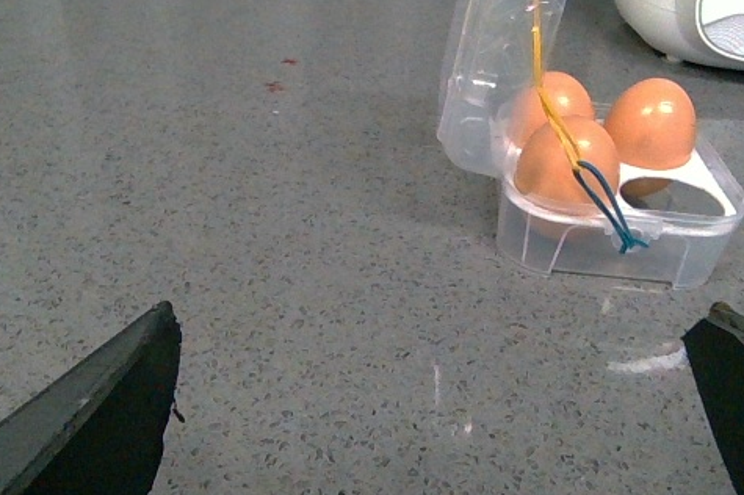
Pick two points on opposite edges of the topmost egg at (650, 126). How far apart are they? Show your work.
Actual span ≈ 4.3 cm
Edges: (650, 79), (650, 168)
Apparent span = 168 - 79 = 89 px
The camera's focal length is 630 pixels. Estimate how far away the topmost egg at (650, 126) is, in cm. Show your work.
Distance = focal length · actual span / apparent span = 630 · 4.3 / 89 = 30.4 cm
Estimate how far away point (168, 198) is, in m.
0.301
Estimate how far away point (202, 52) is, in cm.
47.0
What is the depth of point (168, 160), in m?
0.332
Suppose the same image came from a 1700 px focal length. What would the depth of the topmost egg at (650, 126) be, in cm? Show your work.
Distance = focal length · actual span / apparent span = 1700 · 4.3 / 89 = 82.1 cm
